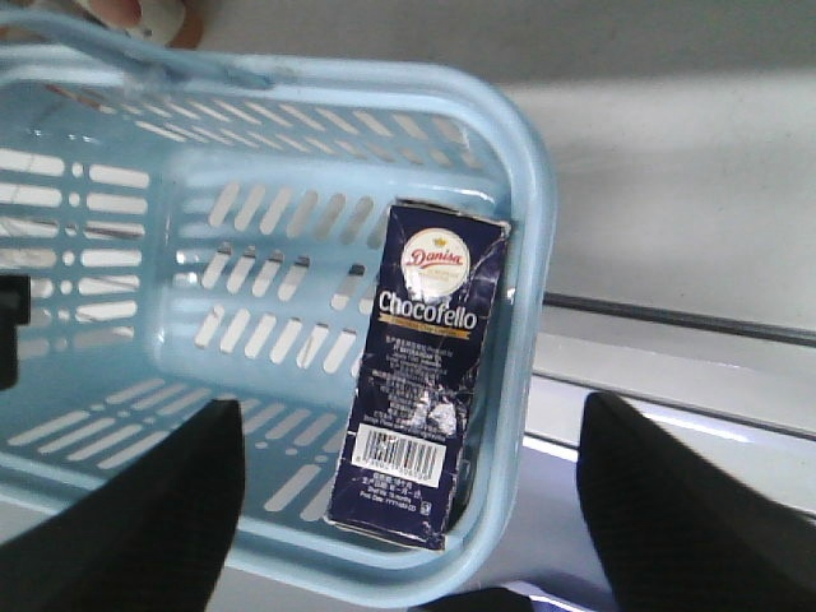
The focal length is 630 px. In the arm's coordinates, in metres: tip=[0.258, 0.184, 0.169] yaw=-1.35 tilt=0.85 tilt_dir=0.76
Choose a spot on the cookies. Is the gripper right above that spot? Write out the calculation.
Cookies: pixel (427, 370)
Where the gripper would land: (632, 484)
Offset right in the picture ≈ -0.035 m
Offset up in the picture ≈ 0.030 m
Picture right, in the arm's axes = (cos(yaw), sin(yaw)) = (cos(-1.35), sin(-1.35)) = (0.219, -0.976)
Picture up, in the arm's axes = (-sin(yaw), cos(yaw)) = (0.976, 0.219)
Move = offset right · picture right + offset up · picture up = -0.035 · (0.219, -0.976) + 0.030 · (0.976, 0.219) = (0.022, 0.041) m
Goal = tip + move = (0.258, 0.184) + (0.022, 0.041) = (0.280, 0.225) m
Distance to move = √(0.022² + 0.041²) = 0.047 m
Lined up (within 0.02 m)? 0.047 ≥ 0.02, so no
